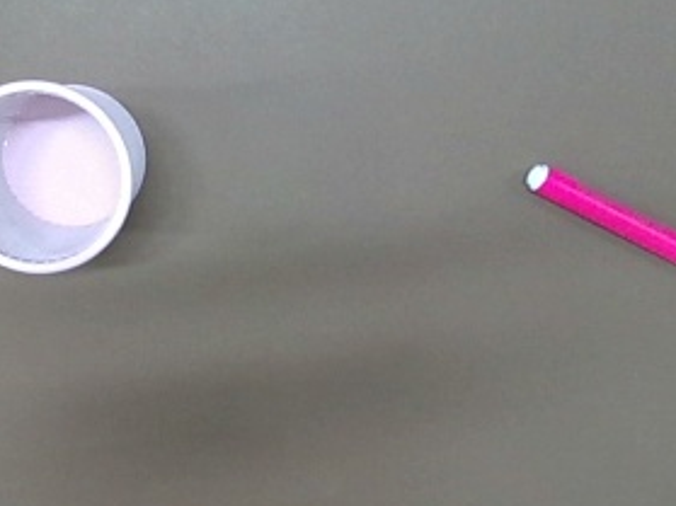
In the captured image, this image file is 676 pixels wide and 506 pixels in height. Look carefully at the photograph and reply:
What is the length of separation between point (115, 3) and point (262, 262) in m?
0.165

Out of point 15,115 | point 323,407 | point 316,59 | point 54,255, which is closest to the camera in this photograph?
point 54,255

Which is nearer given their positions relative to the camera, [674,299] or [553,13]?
[553,13]

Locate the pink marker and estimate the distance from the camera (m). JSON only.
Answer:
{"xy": [636, 226], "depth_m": 0.542}

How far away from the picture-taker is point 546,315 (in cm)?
55.8

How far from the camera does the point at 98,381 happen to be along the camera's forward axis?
1.778ft

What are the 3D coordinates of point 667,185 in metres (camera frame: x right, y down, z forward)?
(0.179, -0.037, 0.548)

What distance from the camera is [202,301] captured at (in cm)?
53.8

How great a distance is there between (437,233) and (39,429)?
0.261 m

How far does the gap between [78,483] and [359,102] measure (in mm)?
280

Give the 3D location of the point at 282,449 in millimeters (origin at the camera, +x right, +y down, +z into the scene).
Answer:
(-34, 117, 561)

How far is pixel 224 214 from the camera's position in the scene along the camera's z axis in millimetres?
529

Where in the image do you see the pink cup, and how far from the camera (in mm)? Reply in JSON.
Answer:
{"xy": [42, 177], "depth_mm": 506}

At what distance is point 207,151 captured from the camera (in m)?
0.521

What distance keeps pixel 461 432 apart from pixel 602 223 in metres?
0.144

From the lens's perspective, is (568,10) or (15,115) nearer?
(15,115)

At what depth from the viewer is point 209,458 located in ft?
1.831

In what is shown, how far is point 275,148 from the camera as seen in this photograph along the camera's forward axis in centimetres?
52.4

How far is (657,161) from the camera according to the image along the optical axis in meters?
0.545
